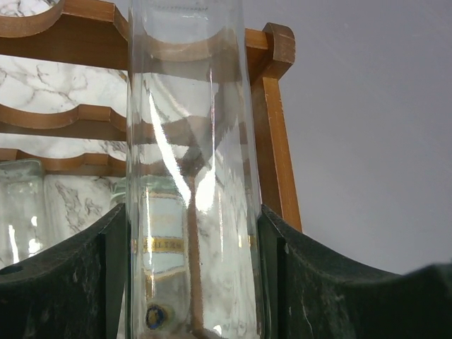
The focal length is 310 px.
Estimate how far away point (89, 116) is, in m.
0.257
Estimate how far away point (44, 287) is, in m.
0.061
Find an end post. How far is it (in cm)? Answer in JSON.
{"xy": [276, 127], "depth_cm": 19.0}
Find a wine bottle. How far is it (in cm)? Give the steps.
Position in the image: (191, 106)
Edge pixels: (127, 170), (257, 168)
Span in the image = sqrt((257 - 127)^2 + (170 - 168)^2) = 130 px
Physical span: about 5.8 cm
Distance = focal length * physical span / span in the image = 310 * 5.8 / 130 = 13.8 cm
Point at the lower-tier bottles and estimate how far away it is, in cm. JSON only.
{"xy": [12, 205], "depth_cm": 34.2}
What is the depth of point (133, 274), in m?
0.115
